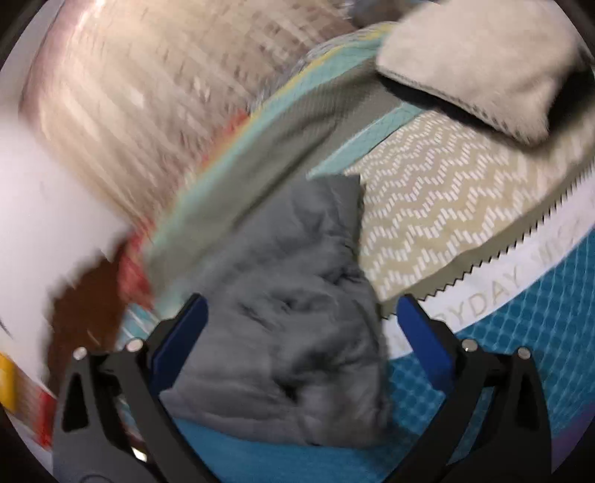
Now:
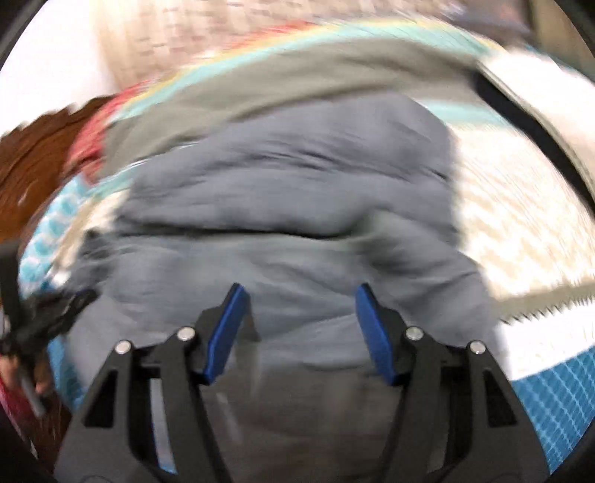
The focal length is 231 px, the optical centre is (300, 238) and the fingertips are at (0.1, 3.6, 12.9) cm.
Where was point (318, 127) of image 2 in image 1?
[264, 232]
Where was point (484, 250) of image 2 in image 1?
[385, 262]
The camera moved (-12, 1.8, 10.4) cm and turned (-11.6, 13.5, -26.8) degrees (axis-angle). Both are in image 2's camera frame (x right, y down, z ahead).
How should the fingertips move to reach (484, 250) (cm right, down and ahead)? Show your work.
Same point in image 1: (385, 262)
Lens distortion: too large to triangulate
Estimated depth ≈ 14.4 cm
Right of the camera ≈ 15.1 cm
Down from the camera ≈ 1.0 cm
Offset = (right, down, depth) − fingertips = (15.1, 1.0, 14.4) − (0.1, 3.6, 12.9) = (15.0, -2.6, 1.5) cm
If I closed now, would that point be between the fingertips? no
